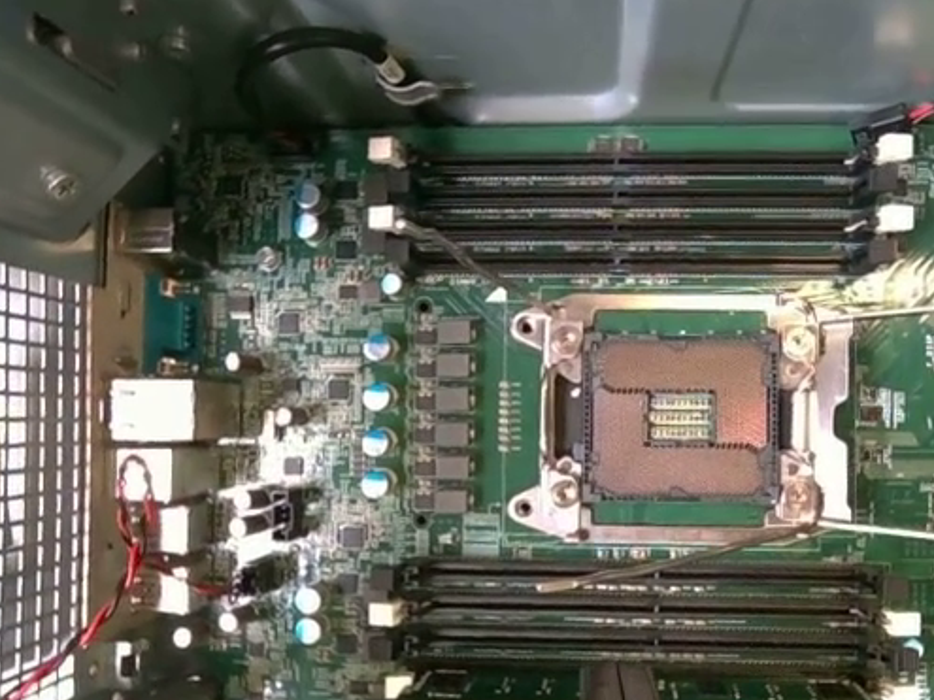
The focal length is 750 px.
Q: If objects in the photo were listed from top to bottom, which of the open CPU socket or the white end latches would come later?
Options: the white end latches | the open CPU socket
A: the white end latches
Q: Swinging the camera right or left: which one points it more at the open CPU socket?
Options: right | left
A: right
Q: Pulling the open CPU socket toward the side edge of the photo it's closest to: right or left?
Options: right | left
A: right
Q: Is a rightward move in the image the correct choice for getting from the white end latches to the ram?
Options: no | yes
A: yes
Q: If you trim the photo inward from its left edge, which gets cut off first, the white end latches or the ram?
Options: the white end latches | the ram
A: the white end latches
